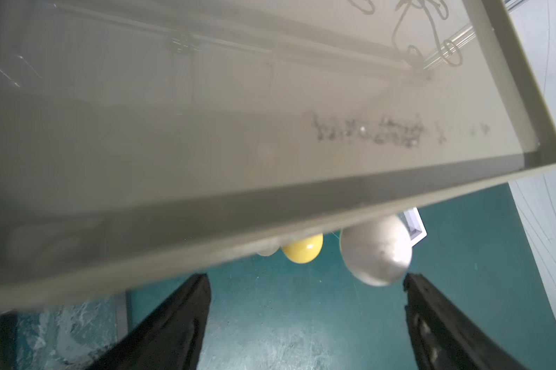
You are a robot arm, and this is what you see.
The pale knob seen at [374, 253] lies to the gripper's right.
